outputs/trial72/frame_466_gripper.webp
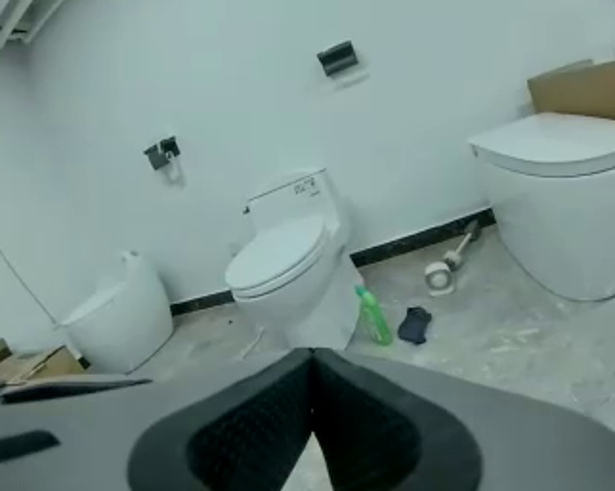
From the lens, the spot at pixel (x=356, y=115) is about 131.9 centimeters away.
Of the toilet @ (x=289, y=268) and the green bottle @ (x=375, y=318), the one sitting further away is the green bottle.
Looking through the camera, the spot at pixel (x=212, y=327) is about 169.2 centimeters away.
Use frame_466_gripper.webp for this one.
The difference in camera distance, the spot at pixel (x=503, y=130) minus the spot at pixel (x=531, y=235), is 18.8 centimeters.
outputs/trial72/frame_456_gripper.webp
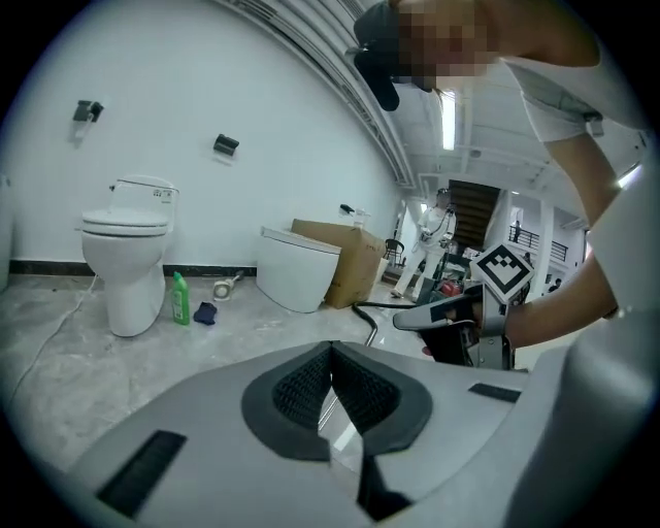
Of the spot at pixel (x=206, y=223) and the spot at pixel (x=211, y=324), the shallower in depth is the spot at pixel (x=211, y=324).
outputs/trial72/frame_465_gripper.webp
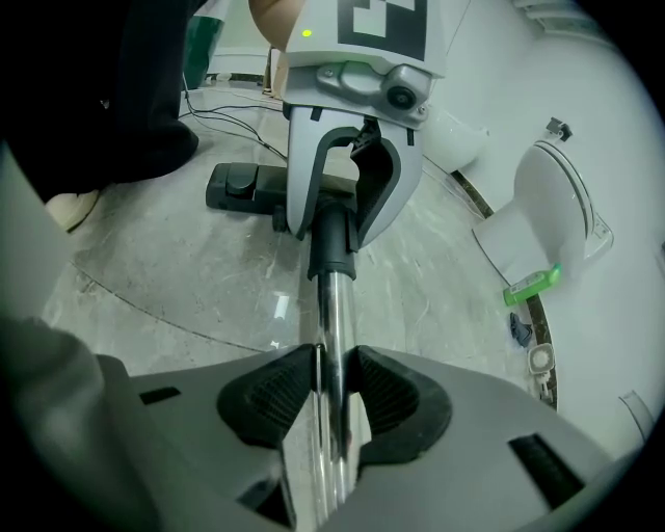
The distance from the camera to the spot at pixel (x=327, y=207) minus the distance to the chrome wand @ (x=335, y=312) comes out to 3.0 centimeters.
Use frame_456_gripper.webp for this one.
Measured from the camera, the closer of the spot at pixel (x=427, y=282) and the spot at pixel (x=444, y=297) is the spot at pixel (x=444, y=297).
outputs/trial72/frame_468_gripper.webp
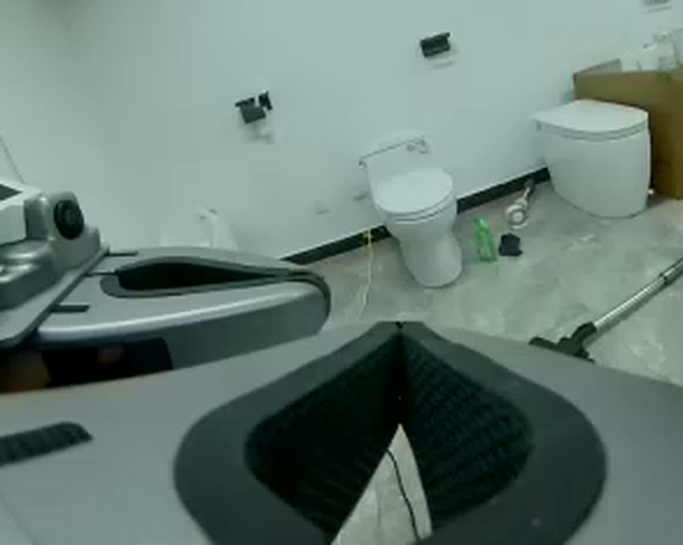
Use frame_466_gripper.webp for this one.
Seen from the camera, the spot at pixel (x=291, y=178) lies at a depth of 123.0 centimeters.
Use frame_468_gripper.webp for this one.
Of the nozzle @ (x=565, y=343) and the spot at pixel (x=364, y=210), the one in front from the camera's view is the nozzle @ (x=565, y=343).
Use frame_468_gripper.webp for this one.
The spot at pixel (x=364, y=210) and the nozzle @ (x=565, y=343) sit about 146.4 centimeters from each other.
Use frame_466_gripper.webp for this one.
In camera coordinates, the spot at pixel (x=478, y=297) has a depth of 99.2 centimeters.
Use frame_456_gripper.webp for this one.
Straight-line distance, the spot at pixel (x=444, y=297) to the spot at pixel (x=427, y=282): 31.9 centimeters.
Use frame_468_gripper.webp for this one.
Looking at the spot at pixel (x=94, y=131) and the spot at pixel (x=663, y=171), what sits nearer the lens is the spot at pixel (x=663, y=171).
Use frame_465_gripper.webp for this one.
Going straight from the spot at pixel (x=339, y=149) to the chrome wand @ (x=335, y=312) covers 46.6 centimeters.
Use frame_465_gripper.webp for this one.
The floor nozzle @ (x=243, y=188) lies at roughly 15.2 centimeters from the camera.
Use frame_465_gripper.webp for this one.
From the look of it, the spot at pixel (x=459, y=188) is 107.1 centimeters from the camera.
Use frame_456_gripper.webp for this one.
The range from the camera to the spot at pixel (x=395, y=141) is 224.4 centimeters.
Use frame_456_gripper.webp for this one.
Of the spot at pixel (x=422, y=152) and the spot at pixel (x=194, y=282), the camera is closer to the spot at pixel (x=194, y=282).
